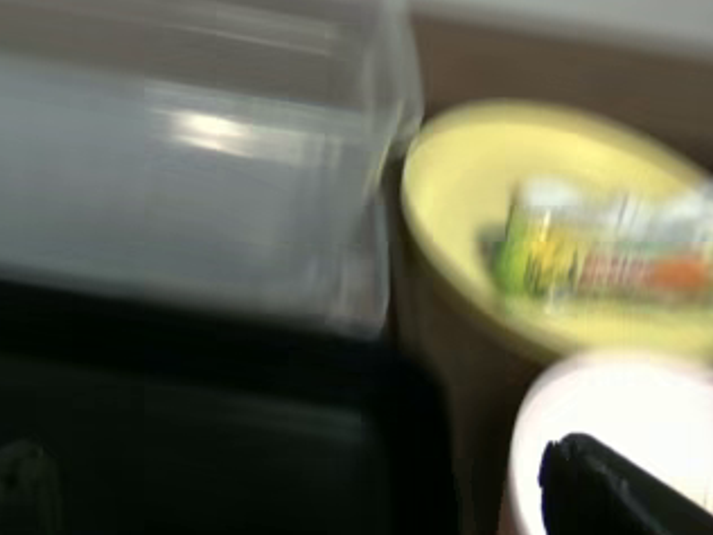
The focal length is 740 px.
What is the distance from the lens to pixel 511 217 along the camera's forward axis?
371 millimetres

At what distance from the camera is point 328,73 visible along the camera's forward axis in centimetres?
35.7

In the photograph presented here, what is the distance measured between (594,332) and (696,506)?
0.890 feet

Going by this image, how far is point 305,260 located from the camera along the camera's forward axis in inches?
11.85

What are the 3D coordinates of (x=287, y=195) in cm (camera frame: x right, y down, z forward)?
(-2.6, -2.6, 26.6)

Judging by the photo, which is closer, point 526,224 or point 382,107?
point 382,107

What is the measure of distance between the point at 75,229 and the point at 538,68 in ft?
1.21

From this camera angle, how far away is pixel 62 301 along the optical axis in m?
0.25

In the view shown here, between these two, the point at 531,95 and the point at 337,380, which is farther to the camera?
the point at 531,95

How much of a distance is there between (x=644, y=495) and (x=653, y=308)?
0.987 ft

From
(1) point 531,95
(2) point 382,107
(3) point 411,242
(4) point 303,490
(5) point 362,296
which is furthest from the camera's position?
(1) point 531,95

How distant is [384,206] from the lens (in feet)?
1.18

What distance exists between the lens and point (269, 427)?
0.867 feet

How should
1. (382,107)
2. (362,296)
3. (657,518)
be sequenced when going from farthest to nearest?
(362,296) > (382,107) > (657,518)

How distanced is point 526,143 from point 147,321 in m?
0.26

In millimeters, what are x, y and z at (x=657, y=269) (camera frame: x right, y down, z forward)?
(143, 0, 363)

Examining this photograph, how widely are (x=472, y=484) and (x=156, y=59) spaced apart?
0.24 meters

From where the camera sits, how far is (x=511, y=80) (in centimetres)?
50.2

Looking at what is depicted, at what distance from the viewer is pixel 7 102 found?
230mm

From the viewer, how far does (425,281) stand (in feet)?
1.11

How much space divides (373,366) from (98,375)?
9.9 cm

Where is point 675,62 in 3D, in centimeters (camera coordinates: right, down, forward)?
(25.0, -16.2, 58.7)

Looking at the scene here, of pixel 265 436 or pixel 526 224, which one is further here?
pixel 526 224
